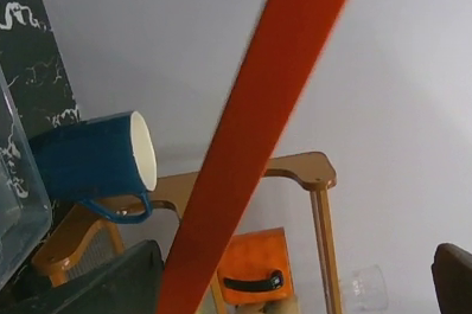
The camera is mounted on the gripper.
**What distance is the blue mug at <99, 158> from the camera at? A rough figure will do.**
0.44 metres from the camera.

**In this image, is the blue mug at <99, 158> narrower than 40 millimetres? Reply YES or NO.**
NO

